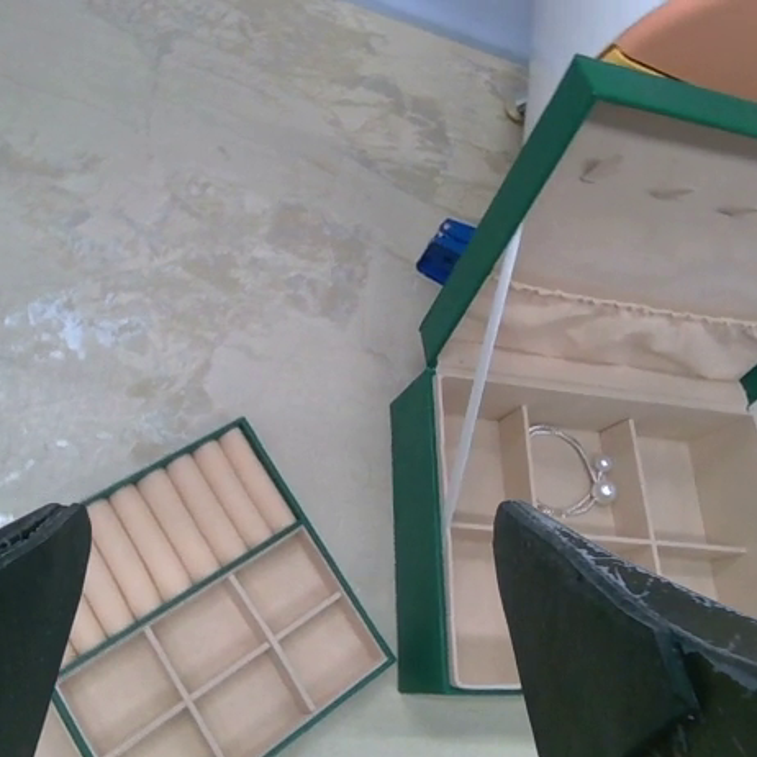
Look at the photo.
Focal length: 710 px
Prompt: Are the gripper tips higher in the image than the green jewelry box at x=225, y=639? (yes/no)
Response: yes

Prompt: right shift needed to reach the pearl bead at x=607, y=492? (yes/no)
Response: yes

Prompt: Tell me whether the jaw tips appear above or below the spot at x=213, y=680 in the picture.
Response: above

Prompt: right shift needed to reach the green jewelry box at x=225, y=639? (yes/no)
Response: no

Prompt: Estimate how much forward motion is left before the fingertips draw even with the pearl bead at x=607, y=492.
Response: 17.7 cm

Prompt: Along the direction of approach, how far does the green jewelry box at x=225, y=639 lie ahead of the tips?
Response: 7.5 cm

